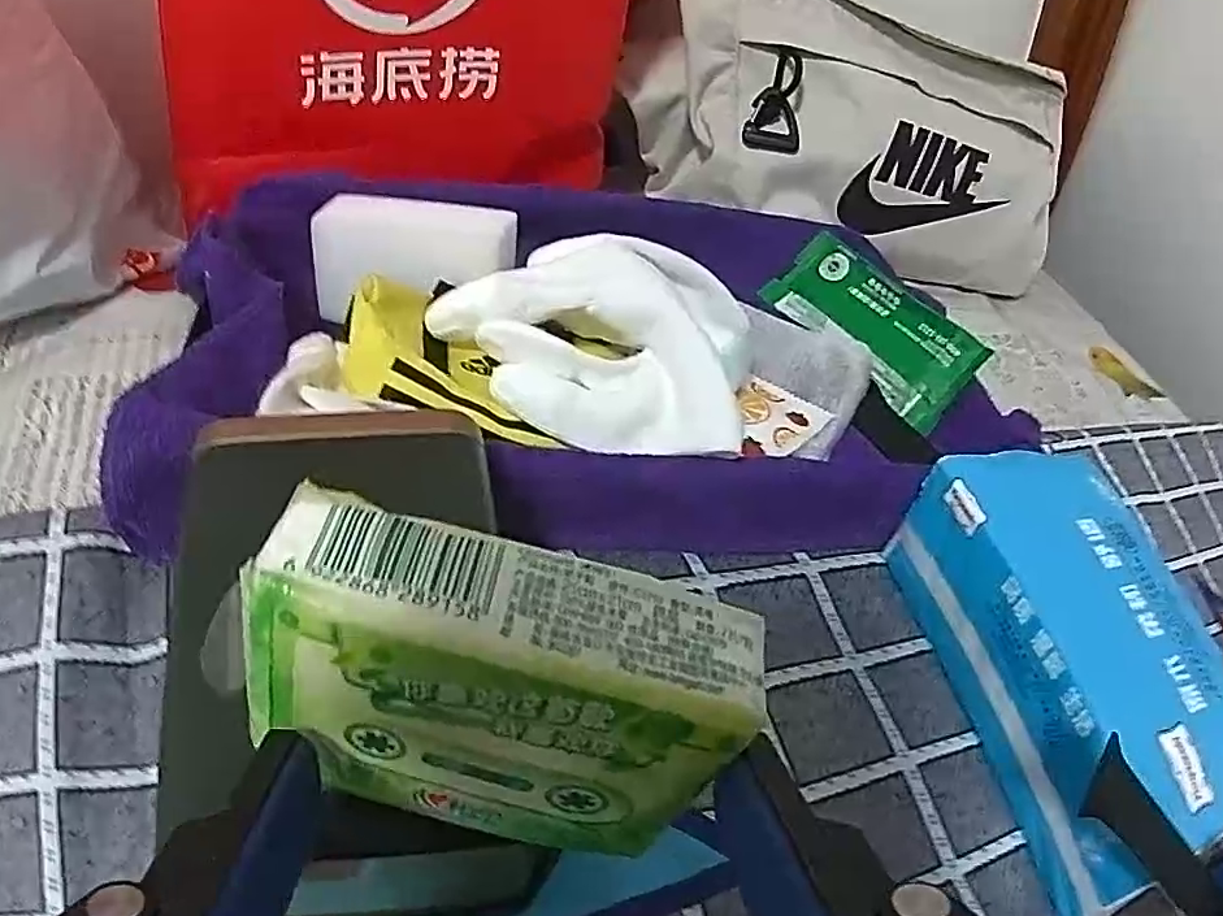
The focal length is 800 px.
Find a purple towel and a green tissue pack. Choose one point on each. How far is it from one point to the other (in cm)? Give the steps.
Purple towel: at (244, 264), depth ~ 28.3 cm
Green tissue pack: at (462, 674), depth ~ 10.3 cm
Gap across the image ~ 15.9 cm
Depth gap = 28.3 - 10.3 = 18.0 cm
Straight-line distance = sqrt(gap across the image**2 + depth gap**2) = sqrt(15.9**2 + 18.0**2) = 24.0 cm
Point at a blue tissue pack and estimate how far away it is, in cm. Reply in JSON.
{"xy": [1067, 639], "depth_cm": 19.4}
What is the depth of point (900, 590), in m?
0.27
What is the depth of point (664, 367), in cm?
25.6
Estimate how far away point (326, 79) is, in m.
0.33
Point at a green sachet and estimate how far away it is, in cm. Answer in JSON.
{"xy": [923, 357], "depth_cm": 33.2}
